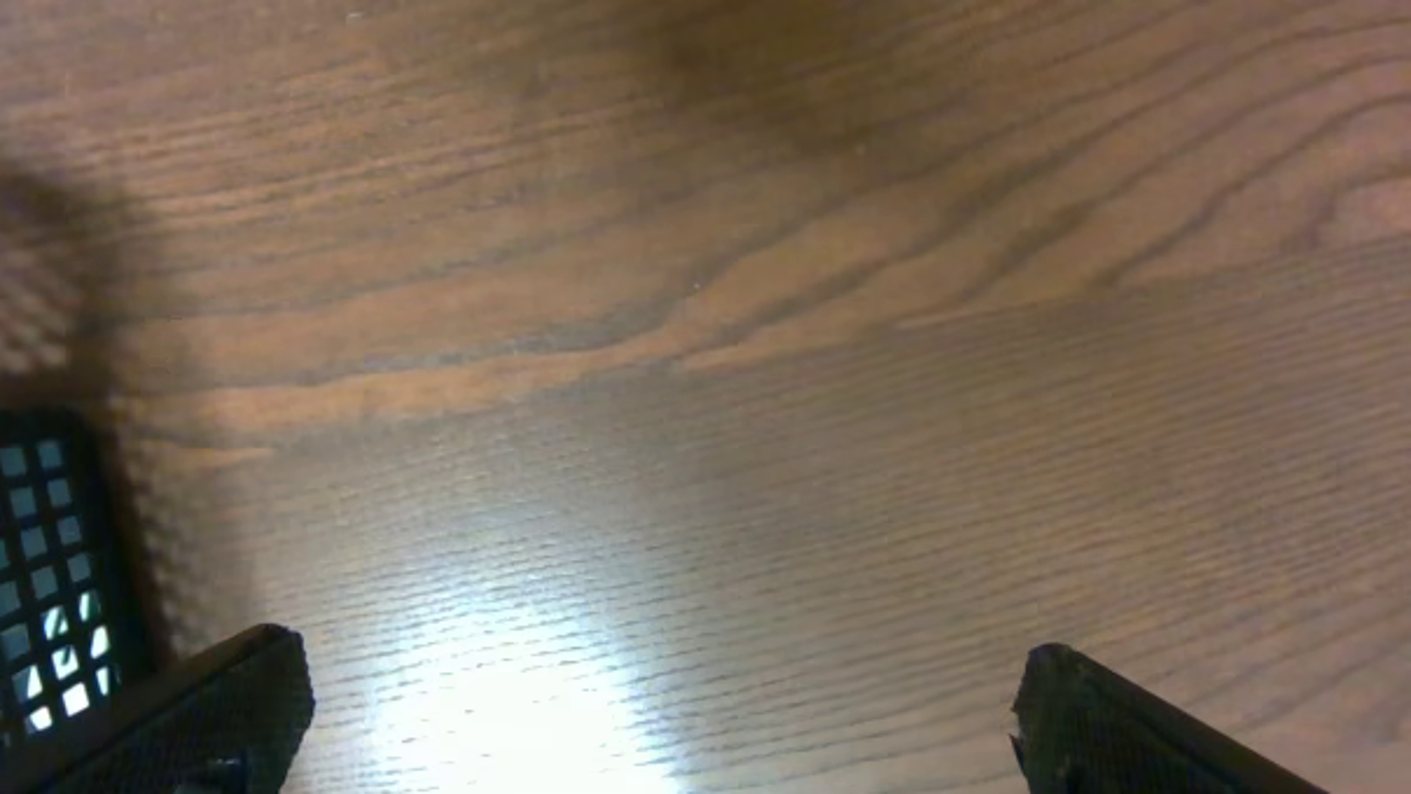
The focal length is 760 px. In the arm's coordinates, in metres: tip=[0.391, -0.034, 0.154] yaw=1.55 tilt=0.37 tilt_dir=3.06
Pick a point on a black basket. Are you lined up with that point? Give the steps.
Black basket: at (33, 650)
Spot straight below the gripper: (647, 493)
Error right in the picture ≈ -0.176 m
Error up in the picture ≈ -0.041 m
Picture right, in the arm's axes = (cos(yaw), sin(yaw)) = (cos(1.55), sin(1.55)) = (0.021, 1.000)
Picture up, in the arm's axes = (-sin(yaw), cos(yaw)) = (-1.000, 0.021)
Move = error right * picture right + error up * picture up = -0.176 * (0.021, 1.000) + (-0.041) * (-1.000, 0.021) = (0.037, -0.177) m
New position = tip + move = (0.391, -0.034) + (0.037, -0.177) = (0.428, -0.211) m
Distance to move = sqrt(0.037^2 + (-0.177)^2) = 0.181 m
Lined up (within 0.02 m)? 0.181 >= 0.02, so no
